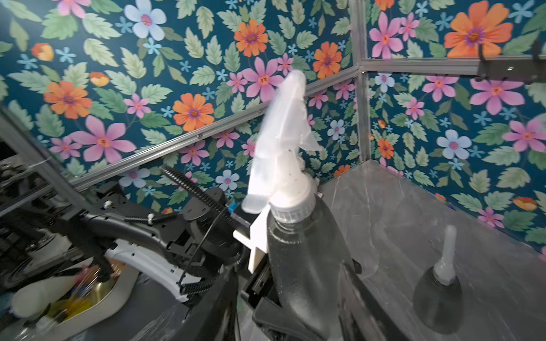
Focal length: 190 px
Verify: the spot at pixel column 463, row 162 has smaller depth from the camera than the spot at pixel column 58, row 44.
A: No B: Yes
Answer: A: No
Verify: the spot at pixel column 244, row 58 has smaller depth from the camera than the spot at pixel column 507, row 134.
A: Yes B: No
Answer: B: No
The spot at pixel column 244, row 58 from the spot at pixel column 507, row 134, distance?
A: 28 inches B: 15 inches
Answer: A: 28 inches
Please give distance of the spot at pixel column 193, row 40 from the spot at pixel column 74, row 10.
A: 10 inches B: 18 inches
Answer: A: 10 inches
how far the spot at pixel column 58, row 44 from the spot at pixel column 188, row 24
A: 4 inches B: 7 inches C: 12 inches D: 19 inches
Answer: C: 12 inches
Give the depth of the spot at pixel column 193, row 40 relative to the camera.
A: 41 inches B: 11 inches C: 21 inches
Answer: C: 21 inches
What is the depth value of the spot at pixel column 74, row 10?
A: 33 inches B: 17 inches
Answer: B: 17 inches
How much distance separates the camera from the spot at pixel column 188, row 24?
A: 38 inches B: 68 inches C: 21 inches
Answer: C: 21 inches
